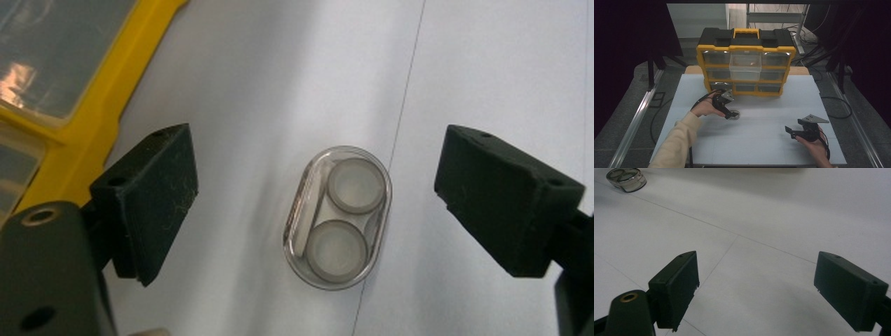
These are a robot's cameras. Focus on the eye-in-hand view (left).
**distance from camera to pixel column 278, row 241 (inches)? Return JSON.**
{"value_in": 5.7}

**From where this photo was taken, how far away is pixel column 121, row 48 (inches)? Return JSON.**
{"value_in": 6.1}

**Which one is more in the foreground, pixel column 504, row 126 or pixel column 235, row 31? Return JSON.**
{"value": "pixel column 504, row 126"}

